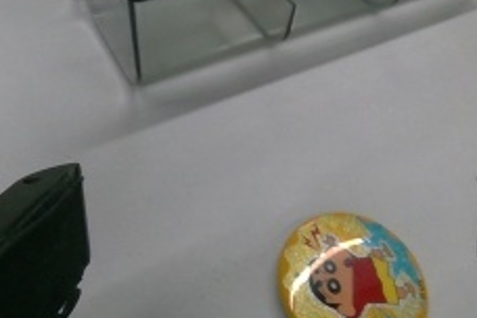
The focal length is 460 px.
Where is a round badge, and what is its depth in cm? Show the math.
Position in the image: (352, 281)
Edge pixels: (279, 289), (425, 289)
Span in pixels = 425 − 279 = 146 px
Physical span ≈ 4.3 cm
Distance from the camera = focal length × physical span ÷ span in pixels = 460 × 4.3 ÷ 146 = 13.5 cm
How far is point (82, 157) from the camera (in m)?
0.150
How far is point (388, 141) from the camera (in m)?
0.168
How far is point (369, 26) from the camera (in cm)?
20.7
